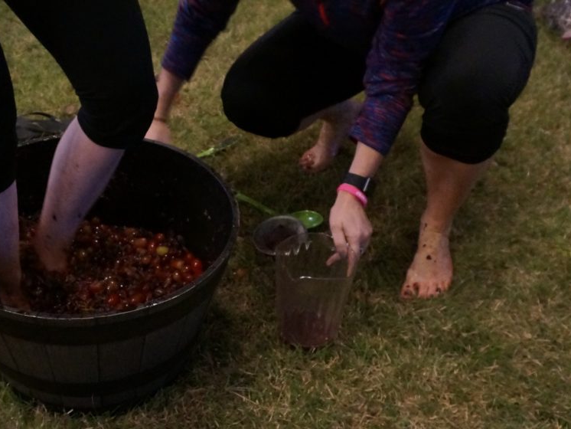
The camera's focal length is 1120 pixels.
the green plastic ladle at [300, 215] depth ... 2244 millimeters.
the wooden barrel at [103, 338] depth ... 1679 millimeters.
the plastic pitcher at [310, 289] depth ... 1910 millimeters.
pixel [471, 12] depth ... 1929 millimeters.
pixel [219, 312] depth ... 2050 millimeters.
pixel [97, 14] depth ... 1603 millimeters.
